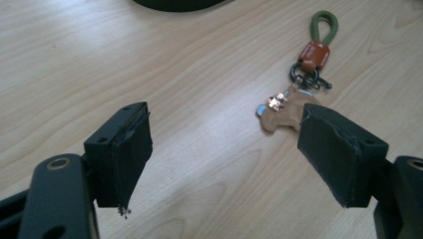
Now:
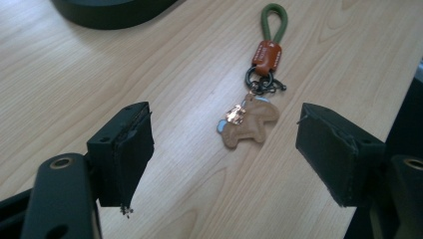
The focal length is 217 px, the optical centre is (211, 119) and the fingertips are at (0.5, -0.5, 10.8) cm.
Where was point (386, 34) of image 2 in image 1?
out of view
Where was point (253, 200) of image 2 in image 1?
[286, 187]
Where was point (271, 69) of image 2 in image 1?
[318, 66]
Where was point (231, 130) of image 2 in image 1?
[271, 116]
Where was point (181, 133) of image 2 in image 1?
[219, 110]
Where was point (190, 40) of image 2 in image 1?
[239, 31]
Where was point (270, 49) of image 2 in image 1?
[319, 49]
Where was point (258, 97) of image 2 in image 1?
[302, 90]
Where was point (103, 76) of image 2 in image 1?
[153, 47]
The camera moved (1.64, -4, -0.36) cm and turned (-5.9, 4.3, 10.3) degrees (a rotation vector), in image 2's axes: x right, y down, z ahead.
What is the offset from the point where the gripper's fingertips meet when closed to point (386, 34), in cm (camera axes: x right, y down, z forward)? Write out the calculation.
In image 1: out of view, so can't triangulate
Depth by eye ≈ 25.4 cm
Right of the camera ≈ 20.7 cm
Down from the camera ≈ -10.1 cm
From the fingertips = (right, down, depth) - fingertips = (20.7, -10.1, 25.4) - (0.5, -0.5, 10.8) = (20.2, -9.6, 14.6) cm
Between the fingers? no
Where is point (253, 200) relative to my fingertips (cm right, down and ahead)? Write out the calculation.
In image 1: (286, 187)
Lens distortion: small
Without the rotation = (286, 187) rotated by (5.9, -4.3, -10.3) degrees = (275, 150)
Disparity in y = 150 - 200 = -50 px
Pixels from centre = 150 - 119 = 31 px
Depth = (focal length * move down - pixels from centre * move ahead) / disparity = (217 * (-4) - 31 * (-0.36)) / (-50) = (-868 - (-11.16)) / (-50) = -856.84 / (-50) = 17.1 cm
Right of the camera = (x - centre x) * depth / focal length = (253 - 211) * 17.1 / 217 = 3.3 cm
Down from the camera = (y - centre y) * depth / focal length = (200 - 119) * 17.1 / 217 = 6.4 cm
From the fingertips = (right, down, depth) - fingertips = (3.3, 6.4, 17.1) - (0.5, -0.5, 10.8) = (2.8, 6.9, 6.3) cm
Between the fingers? no
